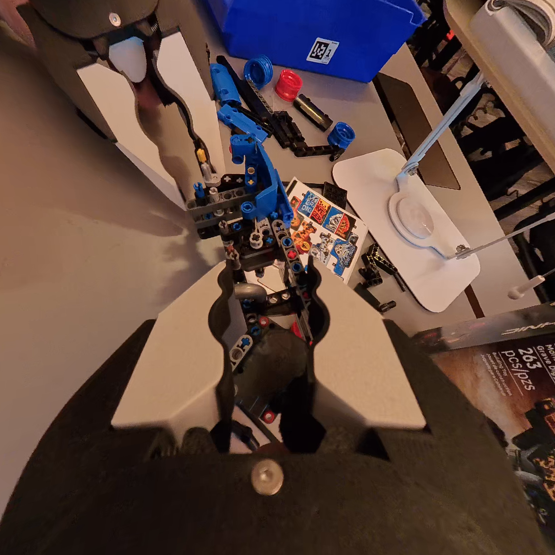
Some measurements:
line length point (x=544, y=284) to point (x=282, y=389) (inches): 55.1
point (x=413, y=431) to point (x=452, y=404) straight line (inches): 0.5
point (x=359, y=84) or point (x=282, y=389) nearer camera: point (x=282, y=389)
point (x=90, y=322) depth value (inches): 7.2
